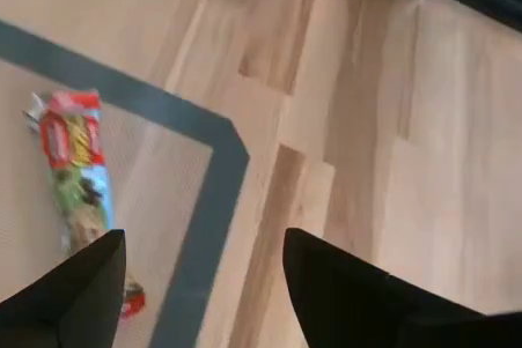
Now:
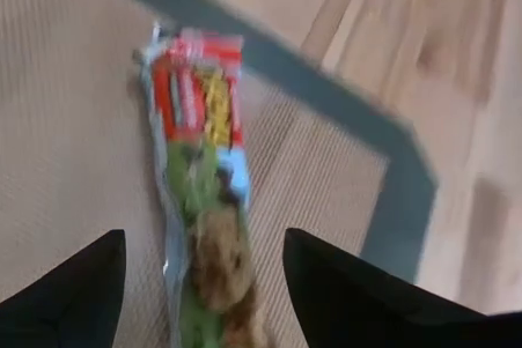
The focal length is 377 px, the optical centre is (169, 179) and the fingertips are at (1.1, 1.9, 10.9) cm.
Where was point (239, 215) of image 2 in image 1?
[98, 207]
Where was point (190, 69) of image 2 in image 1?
[61, 125]
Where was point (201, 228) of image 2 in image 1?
[74, 218]
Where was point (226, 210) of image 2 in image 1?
[87, 209]
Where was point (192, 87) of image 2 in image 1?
[62, 136]
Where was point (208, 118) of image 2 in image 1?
[75, 149]
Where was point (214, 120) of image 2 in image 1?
[79, 150]
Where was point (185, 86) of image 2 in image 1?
[58, 137]
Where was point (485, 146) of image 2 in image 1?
[288, 122]
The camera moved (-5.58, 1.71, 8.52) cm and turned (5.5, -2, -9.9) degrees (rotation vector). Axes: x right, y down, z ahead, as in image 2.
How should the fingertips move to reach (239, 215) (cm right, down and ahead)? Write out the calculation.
In image 1: (98, 207)
Lens distortion: small
Without the rotation = (98, 207) rotated by (-5.5, 2, 9.9) degrees = (104, 232)
Disparity in x = 104 - 239 = -135 px
Pixels from centre = 104 - 169 = -65 px
Depth = (focal length * move right - pixels from centre * move ahead) / disparity = (377 * (-5.58) - (-65) * 8.52) / (-135) = (-2103.66 - (-553.8)) / (-135) = -1549.86 / (-135) = 11.5 cm
Right of the camera = (x - centre x) * depth / focal length = (239 - 169) * 11.5 / 377 = 2.1 cm
Down from the camera = (y - centre y) * depth / focal length = (215 - 179) * 11.5 / 377 = 1.1 cm
From the fingertips = (right, down, depth) - fingertips = (2.1, 1.1, 11.5) - (1.1, 1.9, 10.9) = (1.0, -0.8, 0.6) cm
Between the fingers? maybe
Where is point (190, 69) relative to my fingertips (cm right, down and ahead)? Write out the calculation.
In image 1: (61, 125)
Lens distortion: small
Without the rotation = (61, 125) rotated by (-5.5, 2, 9.9) degrees = (84, 145)
Disparity in x = 84 - 190 = -106 px
Pixels from centre = 84 - 169 = -85 px
Depth = (focal length * move right - pixels from centre * move ahead) / disparity = (377 * (-5.58) - (-85) * 8.52) / (-106) = (-2103.66 - (-724.2)) / (-106) = -1379.46 / (-106) = 13.0 cm
Right of the camera = (x - centre x) * depth / focal length = (190 - 169) * 13.0 / 377 = 0.7 cm
Down from the camera = (y - centre y) * depth / focal length = (69 - 179) * 13.0 / 377 = -3.8 cm
From the fingertips = (right, down, depth) - fingertips = (0.7, -3.8, 13.0) - (1.1, 1.9, 10.9) = (-0.4, -5.7, 2.1) cm
Between the fingers? no
